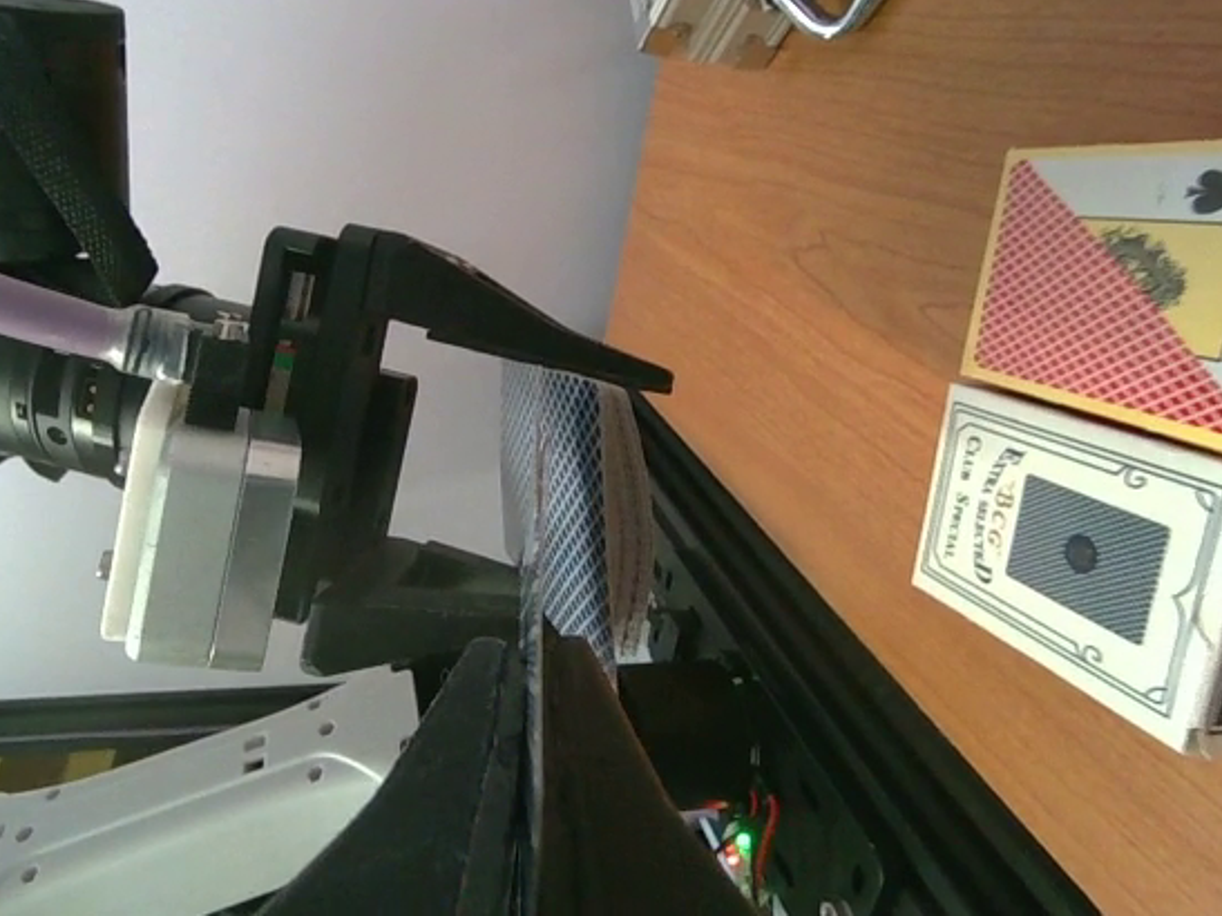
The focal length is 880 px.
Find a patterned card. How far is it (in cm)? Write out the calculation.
Position in the image: (1109, 291)
Opposite edges: (1101, 148), (1101, 414)
Apparent span = 414 − 148 = 266 px
Actual span ≈ 6.5 cm
Depth = focal length × actual span / apparent span = 880 × 6.5 / 266 = 21.5 cm
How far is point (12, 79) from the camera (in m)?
0.20
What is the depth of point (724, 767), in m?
0.37
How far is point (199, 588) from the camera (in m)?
0.15
